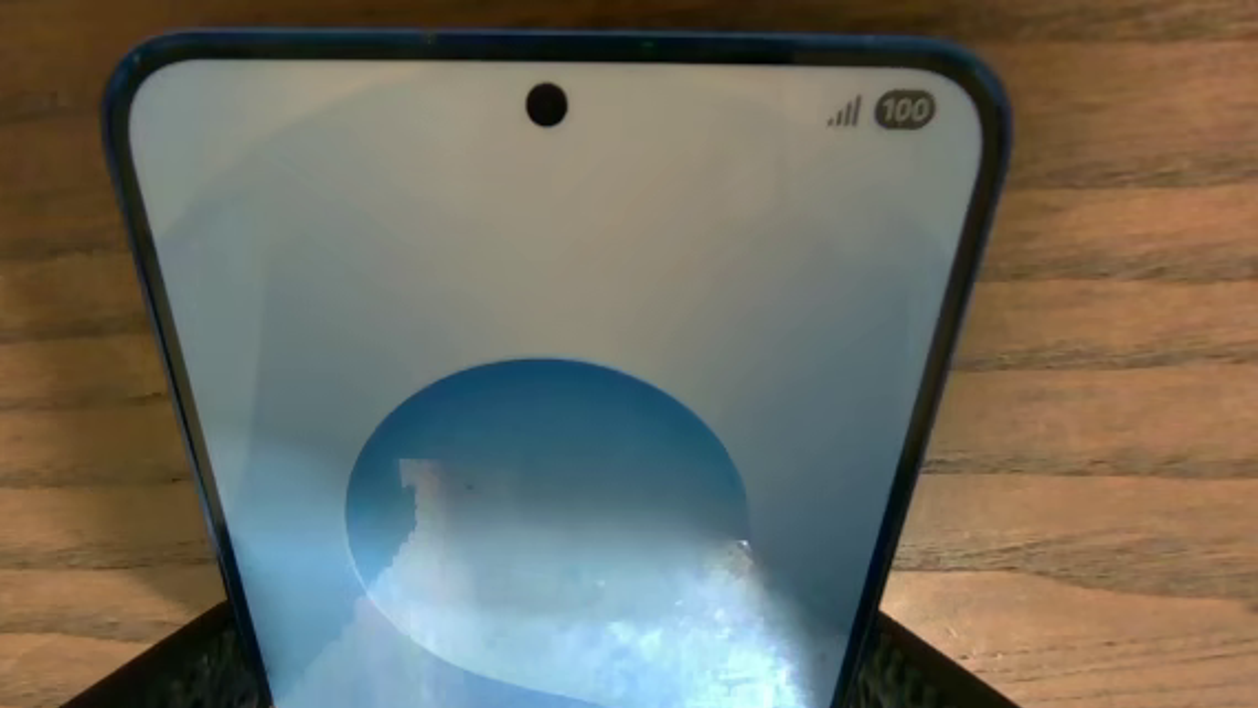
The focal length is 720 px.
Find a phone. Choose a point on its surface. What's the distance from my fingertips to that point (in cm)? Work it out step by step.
Where the fingertips would meet: pixel (550, 651), depth ≈ 9.5 cm
Phone: pixel (559, 265), depth ≈ 6.5 cm
Ahead = object depth - fingertip depth = 6.5 - 9.5 = -3.0 cm
Right of the fingertips ≈ 0.1 cm
Down from the fingertips ≈ -4.6 cm
Straight-line distance = √(ahead² + right² + down²) = √((-3.0)² + 0.1² + (-4.6)²) = 5.5 cm
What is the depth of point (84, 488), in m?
0.09
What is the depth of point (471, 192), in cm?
6.2
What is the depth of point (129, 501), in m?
0.09
